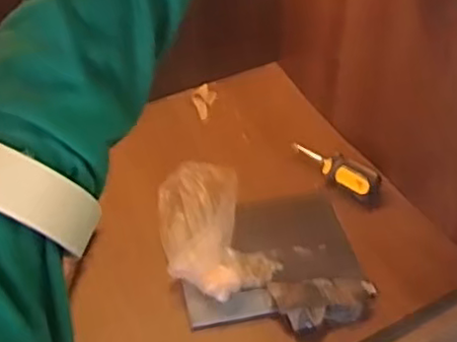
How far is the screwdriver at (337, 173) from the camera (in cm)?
58.4
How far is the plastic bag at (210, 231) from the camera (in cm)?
52.7
